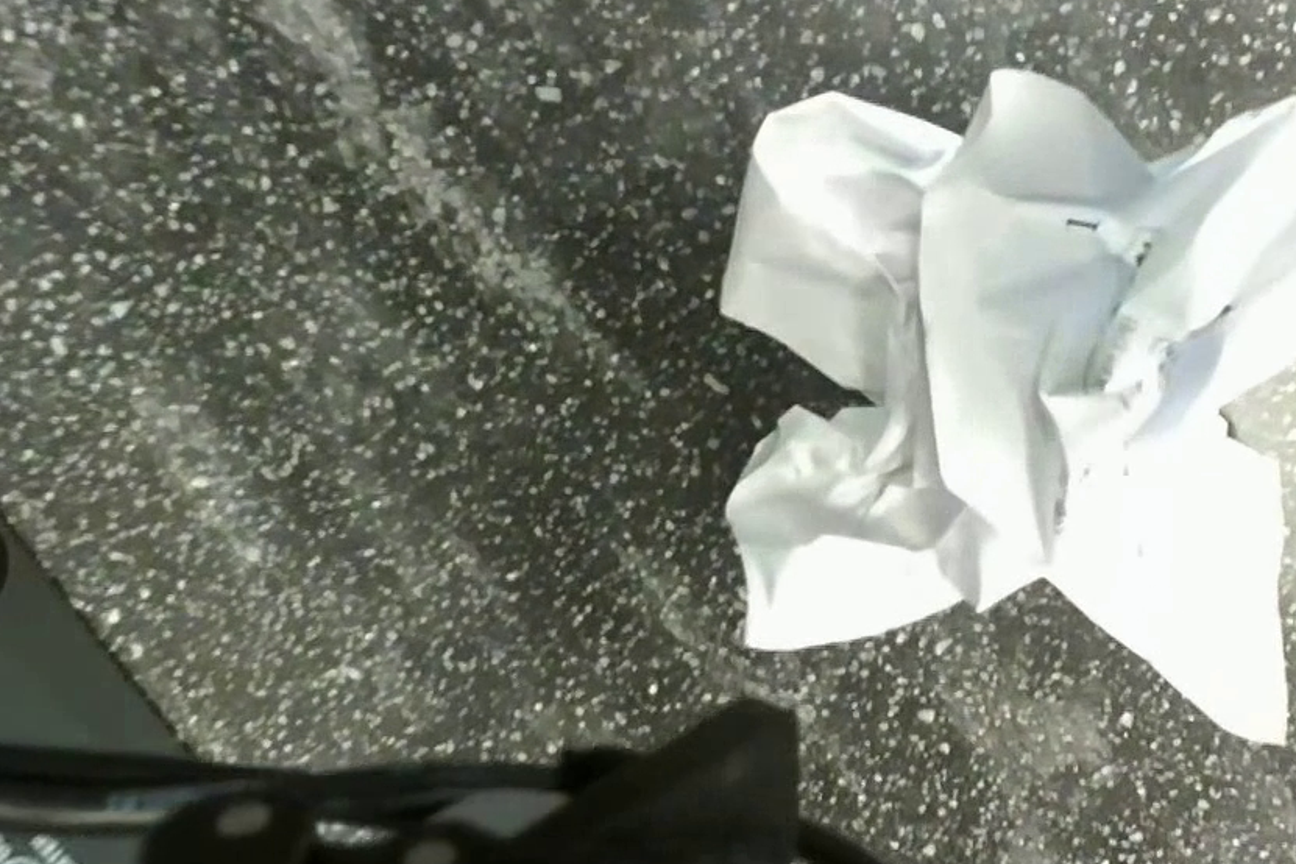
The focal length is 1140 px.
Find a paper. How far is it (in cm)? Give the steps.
Pixel: (1051, 286)
Opposite edges: (991, 603), (1085, 99)
Size in pixels = sqrt((1085 - 991)**2 + (603 - 99)**2) = 513 px
True size ~ 9.2 cm
Distance = focal length * true size / size in pixels = 1140 * 9.2 / 513 = 20.4 cm
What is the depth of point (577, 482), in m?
0.282
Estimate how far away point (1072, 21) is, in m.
0.238
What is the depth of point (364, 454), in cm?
28.2
